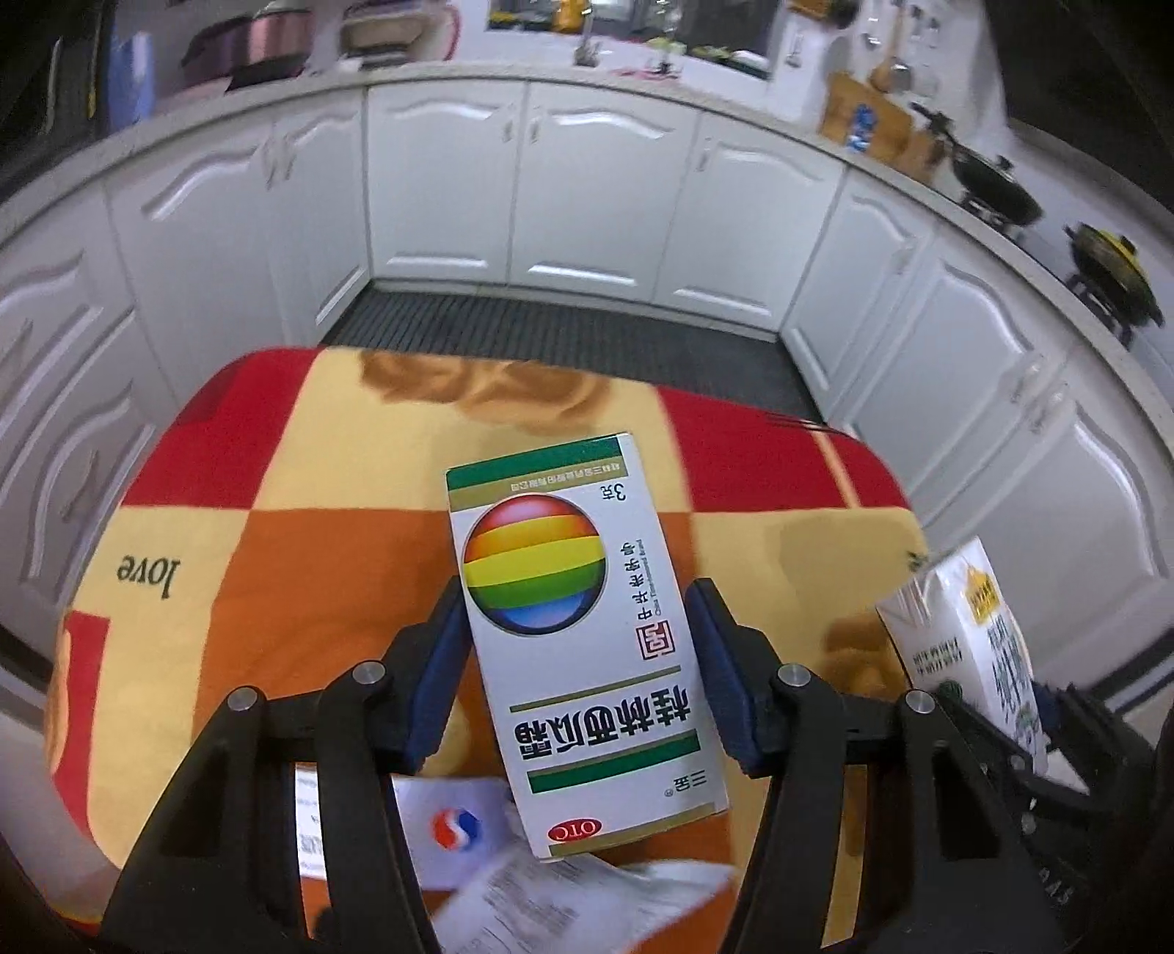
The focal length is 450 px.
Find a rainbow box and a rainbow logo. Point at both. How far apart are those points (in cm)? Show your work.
Rainbow box: at (609, 743), depth ~ 9.0 cm
Rainbow logo: at (536, 568), depth ~ 10.5 cm
Offset in the image plane ~ 4.3 cm
Depth offset = 10.5 - 9.0 = 1.5 cm
Total distance = sqrt(offset in the image plane**2 + depth offset**2) = sqrt(4.3**2 + 1.5**2) = 4.6 cm
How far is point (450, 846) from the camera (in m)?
0.115
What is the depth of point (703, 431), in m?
0.303
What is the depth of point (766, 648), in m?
0.087
